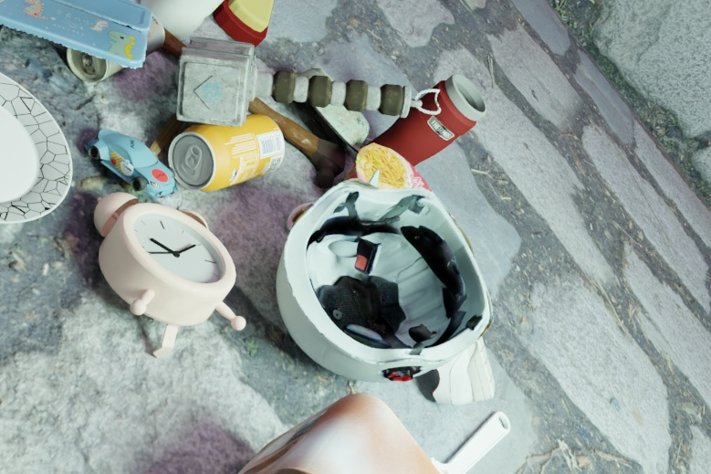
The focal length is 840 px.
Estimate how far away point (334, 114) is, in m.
1.228
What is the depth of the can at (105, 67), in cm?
99.1
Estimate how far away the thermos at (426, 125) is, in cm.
129.5
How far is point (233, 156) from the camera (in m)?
0.973
